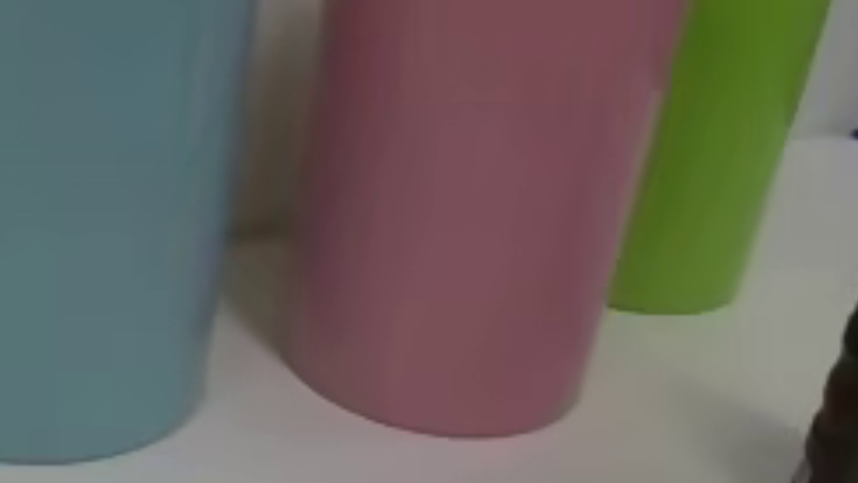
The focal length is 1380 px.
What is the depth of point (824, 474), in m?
0.524
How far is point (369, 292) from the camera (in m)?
0.554
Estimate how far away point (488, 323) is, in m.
0.547
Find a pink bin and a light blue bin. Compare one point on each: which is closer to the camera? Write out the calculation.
Pink bin: pixel (485, 99), depth ≈ 50.2 cm
Light blue bin: pixel (47, 85), depth ≈ 44.3 cm
Compare the depths: 44.3 < 50.2
Closer: light blue bin
